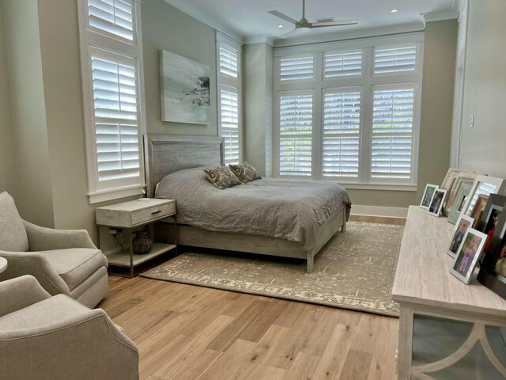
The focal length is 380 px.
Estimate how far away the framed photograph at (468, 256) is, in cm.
140.7
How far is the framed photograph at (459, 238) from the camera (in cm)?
164.4
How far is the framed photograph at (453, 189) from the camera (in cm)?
260.5
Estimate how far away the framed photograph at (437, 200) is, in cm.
272.1
